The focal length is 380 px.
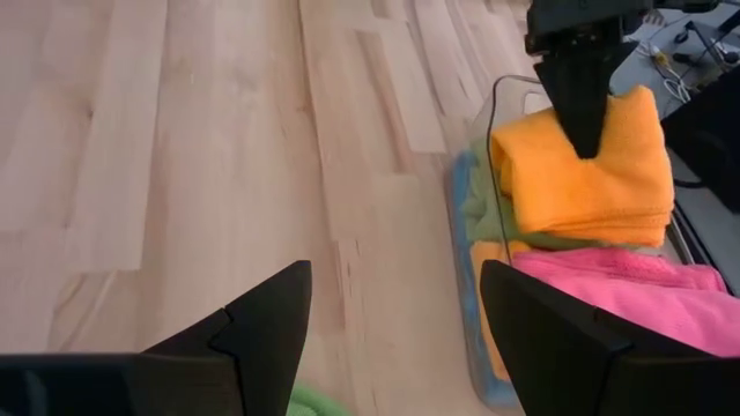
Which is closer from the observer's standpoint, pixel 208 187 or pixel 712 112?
pixel 208 187

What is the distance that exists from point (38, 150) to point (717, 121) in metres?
2.393

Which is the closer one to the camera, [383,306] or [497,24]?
[383,306]

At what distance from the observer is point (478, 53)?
488 millimetres

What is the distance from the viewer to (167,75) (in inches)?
13.41

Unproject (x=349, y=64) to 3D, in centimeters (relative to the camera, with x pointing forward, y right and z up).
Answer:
(41.2, -1.9, 16.1)

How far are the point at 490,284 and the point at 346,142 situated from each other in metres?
0.278

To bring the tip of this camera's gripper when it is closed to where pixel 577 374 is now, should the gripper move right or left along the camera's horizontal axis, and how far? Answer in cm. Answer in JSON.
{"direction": "right", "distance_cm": 2.7}

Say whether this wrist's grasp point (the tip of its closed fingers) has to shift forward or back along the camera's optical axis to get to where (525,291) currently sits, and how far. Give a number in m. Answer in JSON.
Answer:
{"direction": "back", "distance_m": 0.026}

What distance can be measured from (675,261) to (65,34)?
649mm

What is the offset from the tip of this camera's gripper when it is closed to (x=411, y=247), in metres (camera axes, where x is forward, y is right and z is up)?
(0.218, 0.028, -0.014)

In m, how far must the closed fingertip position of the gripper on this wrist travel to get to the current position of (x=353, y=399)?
0.188

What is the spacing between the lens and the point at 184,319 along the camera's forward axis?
253 millimetres

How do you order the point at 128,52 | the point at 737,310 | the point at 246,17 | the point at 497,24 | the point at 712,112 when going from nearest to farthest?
the point at 737,310 → the point at 128,52 → the point at 246,17 → the point at 497,24 → the point at 712,112

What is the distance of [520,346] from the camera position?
3.35 inches

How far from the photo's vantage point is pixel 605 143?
10.35 inches

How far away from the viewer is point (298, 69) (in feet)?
1.273

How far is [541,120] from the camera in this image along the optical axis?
276 millimetres

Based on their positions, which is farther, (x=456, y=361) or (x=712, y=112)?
(x=712, y=112)

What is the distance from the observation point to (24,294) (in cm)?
23.5

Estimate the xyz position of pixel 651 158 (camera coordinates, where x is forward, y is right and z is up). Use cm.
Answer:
(25.1, 19.3, 3.5)

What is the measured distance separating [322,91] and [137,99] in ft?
0.546

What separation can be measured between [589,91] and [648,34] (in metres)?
3.066

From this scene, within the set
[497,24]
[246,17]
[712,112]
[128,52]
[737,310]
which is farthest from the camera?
[712,112]

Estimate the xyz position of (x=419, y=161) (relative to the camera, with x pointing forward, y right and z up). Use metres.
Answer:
(0.374, 0.052, 0.049)

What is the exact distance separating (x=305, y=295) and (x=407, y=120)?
328 millimetres

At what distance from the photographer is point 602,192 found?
0.865 feet
